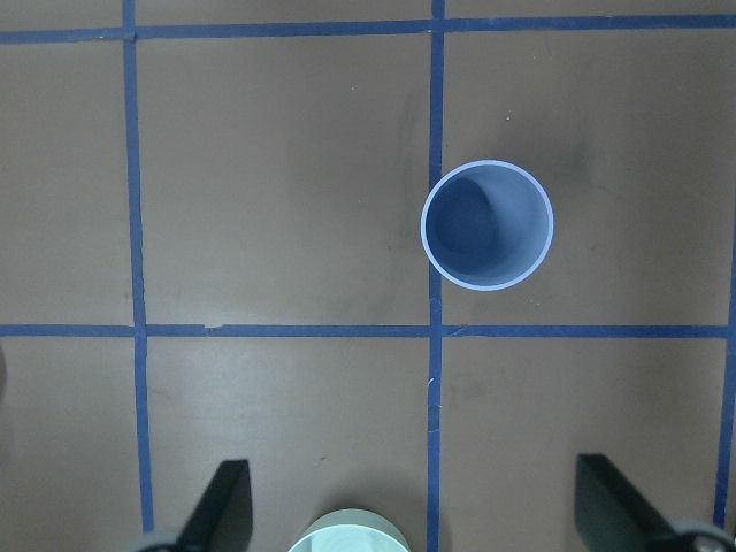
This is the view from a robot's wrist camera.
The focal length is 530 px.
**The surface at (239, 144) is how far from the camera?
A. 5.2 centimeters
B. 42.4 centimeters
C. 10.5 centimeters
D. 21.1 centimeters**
B

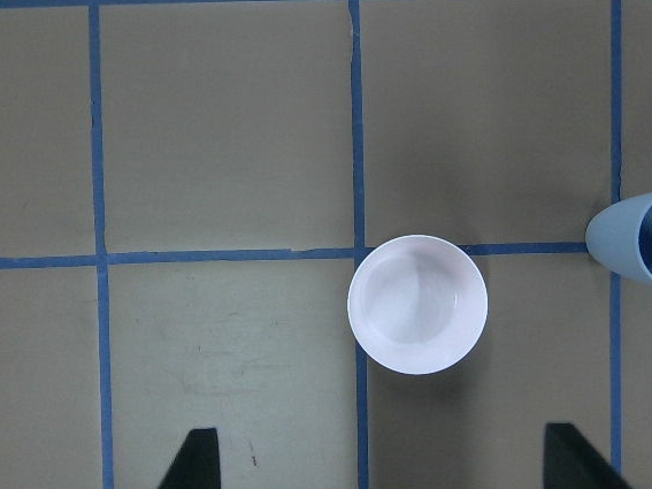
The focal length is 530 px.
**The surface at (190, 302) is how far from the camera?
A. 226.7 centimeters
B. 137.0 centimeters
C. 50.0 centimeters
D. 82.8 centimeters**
C

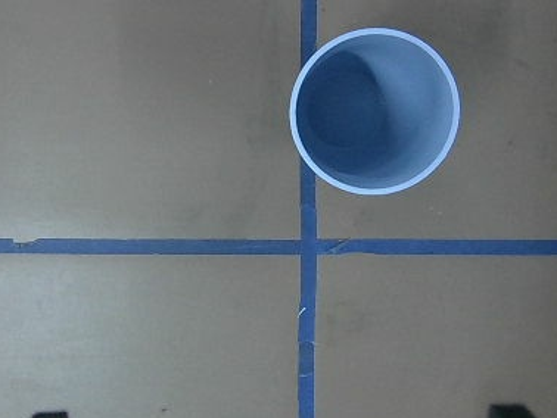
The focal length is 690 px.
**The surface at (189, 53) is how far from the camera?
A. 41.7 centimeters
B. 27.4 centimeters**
A

